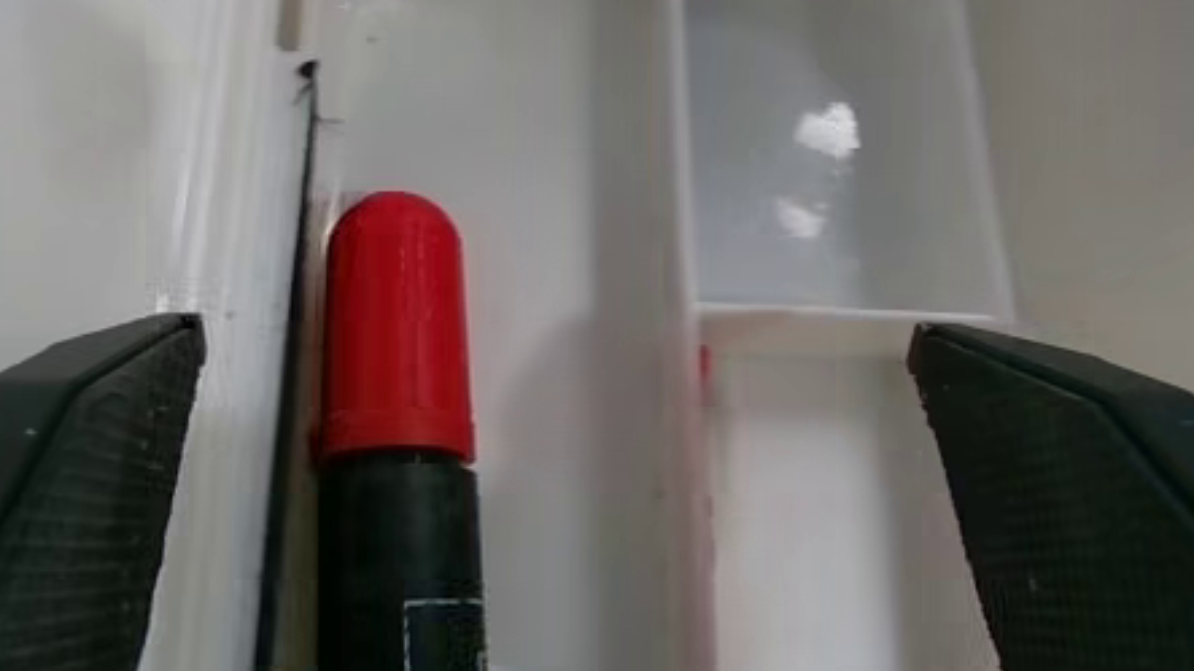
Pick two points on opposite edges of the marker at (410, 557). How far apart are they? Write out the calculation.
Actual size ≈ 1.8 cm
Opposite edges: (320, 559), (482, 557)
Apparent size = √((482 - 320)² + (559 - 557)²) = 162 px
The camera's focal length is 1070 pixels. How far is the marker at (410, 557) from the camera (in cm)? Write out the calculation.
Distance = focal length · actual size / apparent size = 1070 · 1.8 / 162 = 11.9 cm
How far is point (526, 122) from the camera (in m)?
0.15
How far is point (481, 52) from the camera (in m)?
0.15
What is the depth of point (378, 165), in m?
0.14
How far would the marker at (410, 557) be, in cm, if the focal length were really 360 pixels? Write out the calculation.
Distance = focal length · actual size / apparent size = 360 · 1.8 / 162 = 4.0 cm
